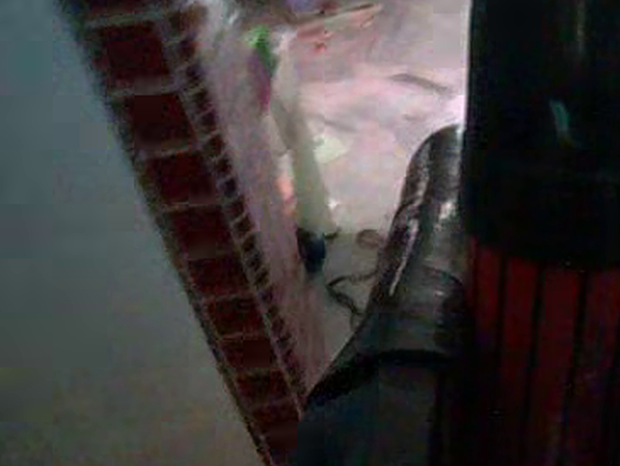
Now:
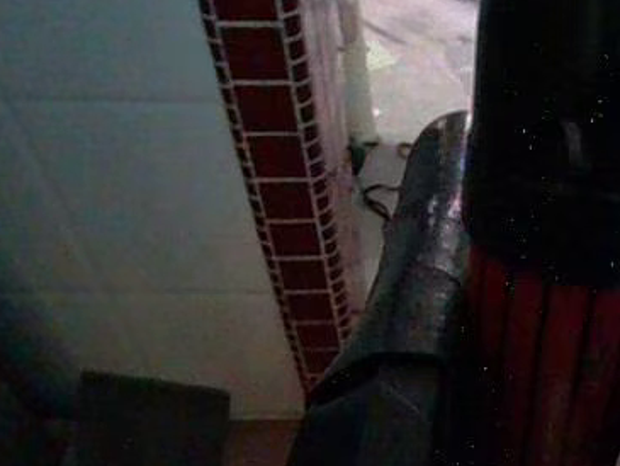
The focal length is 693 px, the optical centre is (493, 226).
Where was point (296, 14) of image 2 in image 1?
[217, 134]
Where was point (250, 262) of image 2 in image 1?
[208, 381]
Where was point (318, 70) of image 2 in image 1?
[250, 183]
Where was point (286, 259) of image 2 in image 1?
[243, 374]
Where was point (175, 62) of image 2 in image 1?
[102, 196]
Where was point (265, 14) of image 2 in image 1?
[186, 138]
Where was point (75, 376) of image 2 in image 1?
out of view
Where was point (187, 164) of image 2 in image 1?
[129, 293]
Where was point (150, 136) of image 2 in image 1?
[87, 271]
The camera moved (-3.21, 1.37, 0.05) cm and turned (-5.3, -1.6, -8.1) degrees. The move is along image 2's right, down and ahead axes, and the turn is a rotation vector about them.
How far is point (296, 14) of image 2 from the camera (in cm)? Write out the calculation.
Same point in image 1: (217, 134)
Lens distortion: small
With the camera's turn undone = (217, 134) rotated by (5.3, 1.6, 8.1) degrees = (254, 32)
Parallax in x = 254 - 296 = -42 px
Pixels from centre = 254 - 493 = -239 px
Depth = (focal length * move right - pixels from centre * move ahead) / parallax = (693 * (-3.21) - (-239) * 0.05) / (-42) = (-2224.53 - (-11.95)) / (-42) = -2212.58 / (-42) = 52.7 cm
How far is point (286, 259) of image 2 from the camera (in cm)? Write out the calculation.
Same point in image 1: (243, 374)
Lens distortion: small
With the camera's turn undone = (243, 374) rotated by (5.3, 1.6, 8.1) degrees = (254, 273)
Parallax in x = 254 - 286 = -32 px
Pixels from centre = 254 - 493 = -239 px
Depth = (focal length * move right - pixels from centre * move ahead) / parallax = (693 * (-3.21) - (-239) * 0.05) / (-32) = (-2224.53 - (-11.95)) / (-32) = -2212.58 / (-32) = 69.1 cm
